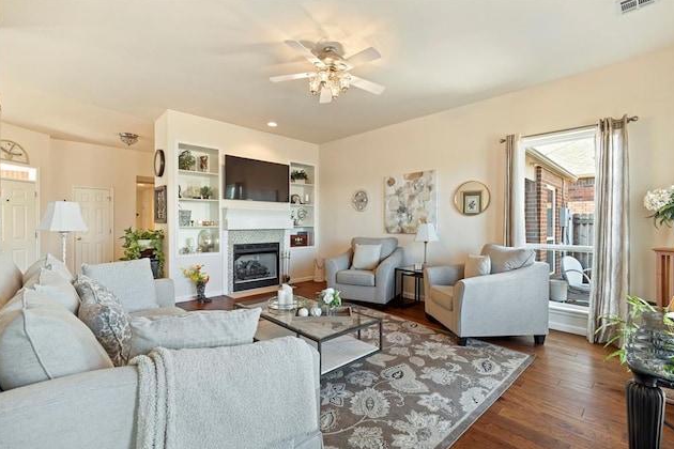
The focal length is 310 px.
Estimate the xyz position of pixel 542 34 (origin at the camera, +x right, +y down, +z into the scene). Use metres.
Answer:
(1.69, -1.56, 2.53)

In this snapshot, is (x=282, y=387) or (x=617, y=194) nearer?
(x=282, y=387)

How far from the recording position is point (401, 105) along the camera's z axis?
4080 mm

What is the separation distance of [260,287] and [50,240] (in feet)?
13.8

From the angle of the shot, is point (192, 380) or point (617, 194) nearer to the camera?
point (192, 380)

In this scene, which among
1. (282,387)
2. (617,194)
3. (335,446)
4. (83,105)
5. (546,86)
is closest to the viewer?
(282,387)

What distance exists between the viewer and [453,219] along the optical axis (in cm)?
425

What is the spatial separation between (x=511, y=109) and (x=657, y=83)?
1213 mm

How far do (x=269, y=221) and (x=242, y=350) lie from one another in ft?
14.7

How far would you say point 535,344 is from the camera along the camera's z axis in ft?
9.69

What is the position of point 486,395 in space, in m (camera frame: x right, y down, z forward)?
(1.01, 1.15, 2.10)

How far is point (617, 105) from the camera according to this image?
3.01 metres

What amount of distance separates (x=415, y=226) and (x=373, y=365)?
255cm

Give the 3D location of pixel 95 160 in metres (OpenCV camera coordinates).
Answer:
(-4.96, -1.31, 6.40)

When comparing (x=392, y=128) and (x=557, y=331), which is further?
(x=392, y=128)

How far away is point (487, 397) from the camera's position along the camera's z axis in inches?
81.7

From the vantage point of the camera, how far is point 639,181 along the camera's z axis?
289 cm

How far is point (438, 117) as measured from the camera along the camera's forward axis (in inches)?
172

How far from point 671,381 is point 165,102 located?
5056mm

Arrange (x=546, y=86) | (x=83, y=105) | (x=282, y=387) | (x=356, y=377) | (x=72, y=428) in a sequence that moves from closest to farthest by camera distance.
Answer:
(x=72, y=428) < (x=282, y=387) < (x=356, y=377) < (x=546, y=86) < (x=83, y=105)

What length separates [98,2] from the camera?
220 centimetres

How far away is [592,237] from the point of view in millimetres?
3266

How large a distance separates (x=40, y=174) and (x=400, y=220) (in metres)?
6.42
